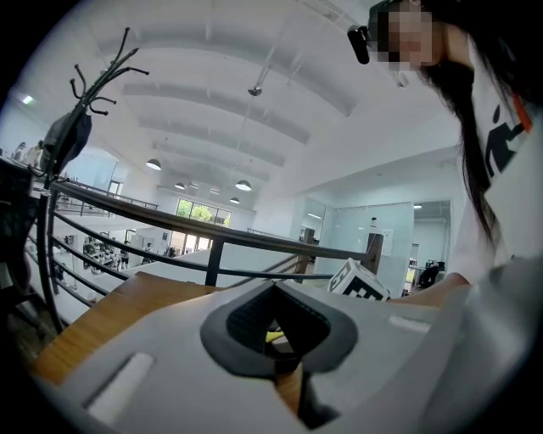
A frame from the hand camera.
Prompt: please estimate depth for the surface at [313, 108]
(in m) Reply in plain English.
Response: The surface at [313, 108] has a depth from the camera of 2.12 meters.

Prompt: please estimate depth for the surface at [170, 244]
(in m) Reply in plain English.
Response: The surface at [170, 244] has a depth from the camera of 4.40 meters.

Prompt: please estimate depth for the surface at [160, 222]
(in m) Reply in plain English.
Response: The surface at [160, 222] has a depth from the camera of 0.51 meters.

Prompt: please estimate depth for the surface at [372, 186]
(in m) Reply in plain English.
Response: The surface at [372, 186] has a depth from the camera of 2.93 meters.

Prompt: please estimate depth for the surface at [341, 191]
(in m) Reply in plain English.
Response: The surface at [341, 191] has a depth from the camera of 3.69 meters.

Prompt: please estimate depth for the surface at [193, 180]
(in m) Reply in plain English.
Response: The surface at [193, 180] has a depth from the camera of 4.99 meters.

Prompt: What's the depth to the surface at [221, 160]? (in m) Reply in plain English.
Response: The photo places the surface at [221, 160] at a depth of 4.45 meters.

